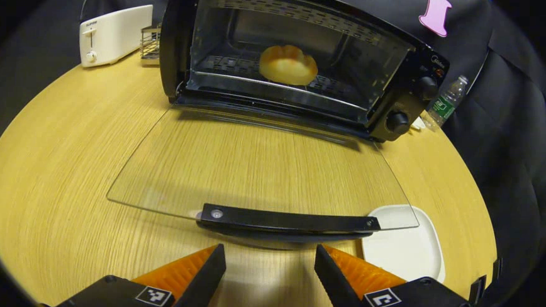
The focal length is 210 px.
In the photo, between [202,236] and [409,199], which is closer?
[202,236]

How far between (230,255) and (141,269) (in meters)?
0.077

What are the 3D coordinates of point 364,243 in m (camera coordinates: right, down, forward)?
(0.082, 0.090, 0.149)

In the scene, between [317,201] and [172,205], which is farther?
[317,201]

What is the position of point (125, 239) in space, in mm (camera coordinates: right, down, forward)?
(-123, 77, 118)

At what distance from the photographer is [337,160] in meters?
0.234

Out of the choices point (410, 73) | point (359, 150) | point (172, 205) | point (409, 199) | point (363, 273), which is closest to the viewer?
point (363, 273)

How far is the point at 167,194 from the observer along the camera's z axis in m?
0.159

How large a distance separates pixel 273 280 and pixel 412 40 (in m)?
0.301

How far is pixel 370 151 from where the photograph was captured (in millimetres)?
258

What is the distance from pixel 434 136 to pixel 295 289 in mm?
521

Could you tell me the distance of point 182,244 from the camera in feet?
0.431

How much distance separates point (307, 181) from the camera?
0.201 m

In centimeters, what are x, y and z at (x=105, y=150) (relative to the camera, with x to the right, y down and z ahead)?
(-19.2, -1.0, 17.2)

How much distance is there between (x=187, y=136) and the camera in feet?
0.700

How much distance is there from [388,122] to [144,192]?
288mm

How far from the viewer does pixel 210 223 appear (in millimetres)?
124

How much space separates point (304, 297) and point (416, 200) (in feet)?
0.646

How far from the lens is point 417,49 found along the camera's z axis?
0.506ft

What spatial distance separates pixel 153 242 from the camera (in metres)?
0.125

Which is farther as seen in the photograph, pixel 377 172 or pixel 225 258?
pixel 377 172

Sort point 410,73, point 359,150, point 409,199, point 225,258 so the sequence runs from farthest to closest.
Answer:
1. point 359,150
2. point 409,199
3. point 410,73
4. point 225,258

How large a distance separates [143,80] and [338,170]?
36.4 centimetres
